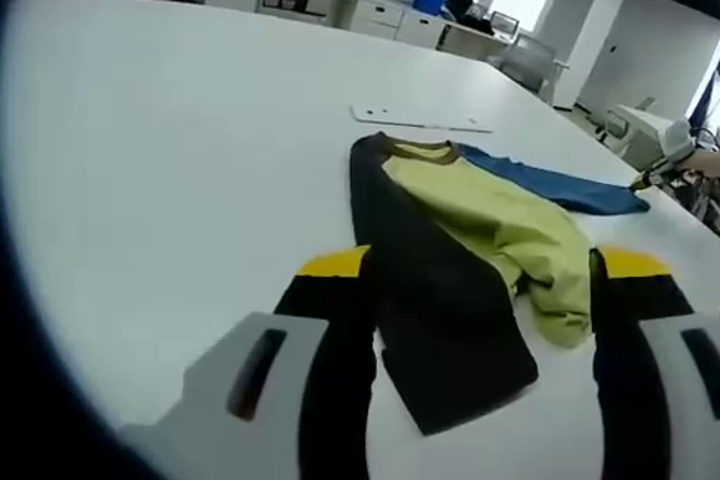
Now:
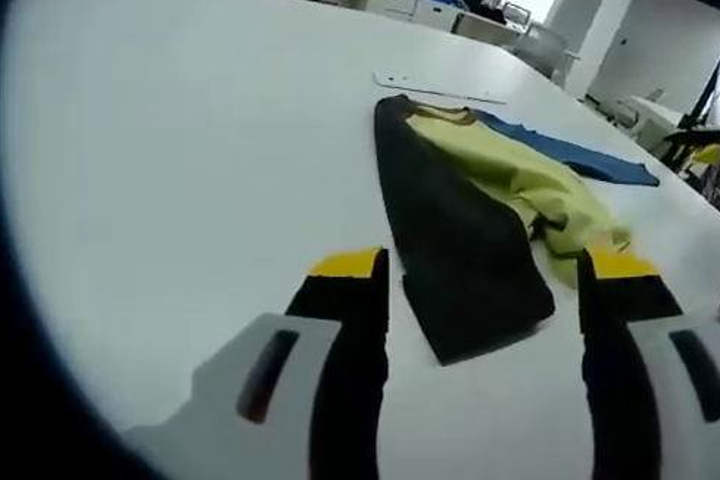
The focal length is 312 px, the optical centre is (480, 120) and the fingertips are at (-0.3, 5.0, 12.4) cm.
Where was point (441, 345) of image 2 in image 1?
[422, 416]
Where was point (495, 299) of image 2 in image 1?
[476, 368]
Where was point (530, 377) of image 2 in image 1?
[514, 440]
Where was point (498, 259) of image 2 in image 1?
[479, 322]
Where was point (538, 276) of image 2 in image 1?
[520, 340]
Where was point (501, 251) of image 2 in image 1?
[482, 316]
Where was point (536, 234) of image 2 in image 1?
[520, 292]
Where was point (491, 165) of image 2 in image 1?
[472, 218]
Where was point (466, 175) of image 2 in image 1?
[445, 228]
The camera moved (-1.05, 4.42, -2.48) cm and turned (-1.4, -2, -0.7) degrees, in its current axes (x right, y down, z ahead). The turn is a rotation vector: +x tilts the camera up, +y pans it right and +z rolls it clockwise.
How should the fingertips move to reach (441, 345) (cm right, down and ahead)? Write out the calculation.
Same point in image 1: (422, 416)
Lens distortion: too large to triangulate
Depth by eye ~ 16.2 cm
Right of the camera ~ -2.5 cm
Down from the camera ~ 14.6 cm
Offset = (right, down, depth) - fingertips = (-2.5, 14.6, 16.2) - (-0.3, 5.0, 12.4) = (-2.2, 9.6, 3.8) cm
Would closing now pinch that exact spot? no
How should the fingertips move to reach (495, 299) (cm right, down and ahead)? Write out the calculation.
Same point in image 1: (476, 368)
Lens distortion: too large to triangulate
Depth by eye ~ 20.6 cm
Right of the camera ~ 1.1 cm
Down from the camera ~ 13.5 cm
Offset = (right, down, depth) - fingertips = (1.1, 13.5, 20.6) - (-0.3, 5.0, 12.4) = (1.4, 8.5, 8.2) cm
Would closing now pinch that exact spot? no
